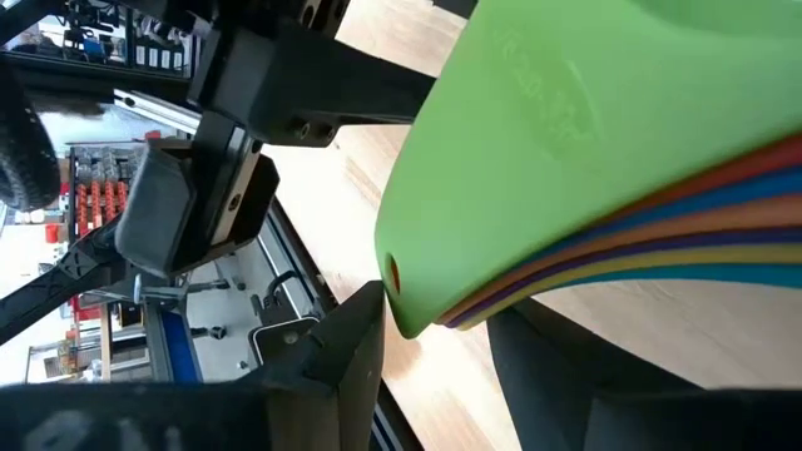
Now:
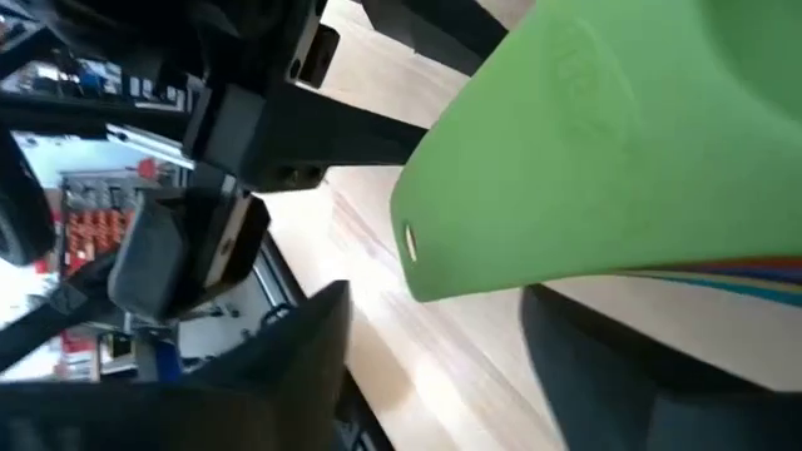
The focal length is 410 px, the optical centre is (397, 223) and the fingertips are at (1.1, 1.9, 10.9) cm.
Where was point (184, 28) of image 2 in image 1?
out of view
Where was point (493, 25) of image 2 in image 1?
out of view
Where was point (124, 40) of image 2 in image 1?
out of view
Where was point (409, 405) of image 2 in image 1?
[420, 372]
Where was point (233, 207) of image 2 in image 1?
[241, 162]
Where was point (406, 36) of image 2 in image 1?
out of view
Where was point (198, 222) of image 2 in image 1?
[206, 175]
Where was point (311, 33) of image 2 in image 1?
out of view
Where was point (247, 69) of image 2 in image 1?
[255, 9]
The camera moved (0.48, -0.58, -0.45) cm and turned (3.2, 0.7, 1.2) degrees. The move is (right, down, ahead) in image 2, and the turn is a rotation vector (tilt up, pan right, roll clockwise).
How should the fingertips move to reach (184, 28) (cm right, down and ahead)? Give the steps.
In image 1: out of view, so can't triangulate
Depth by eye ≈ 10.0 cm
Right of the camera = (x − centre x) × depth ÷ focal length = (184 − 397) × 10.0 ÷ 410 = -5.2 cm
Down from the camera = (y − centre y) × depth ÷ focal length = (28 − 223) × 10.0 ÷ 410 = -4.8 cm
From the fingertips = (right, down, depth) − fingertips = (-5.2, -4.8, 10.0) − (1.1, 1.9, 10.9) = (-6.3, -6.7, -0.9) cm
Between the fingers? no
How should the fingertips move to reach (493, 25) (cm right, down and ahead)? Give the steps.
In image 1: out of view, so can't triangulate
Depth by eye ≈ 10.0 cm
Right of the camera = (x − centre x) × depth ÷ focal length = (493 − 397) × 10.0 ÷ 410 = 2.3 cm
Down from the camera = (y − centre y) × depth ÷ focal length = (25 − 223) × 10.0 ÷ 410 = -4.8 cm
From the fingertips = (right, down, depth) − fingertips = (2.3, -4.8, 10.0) − (1.1, 1.9, 10.9) = (1.2, -6.7, -0.9) cm
Between the fingers? no
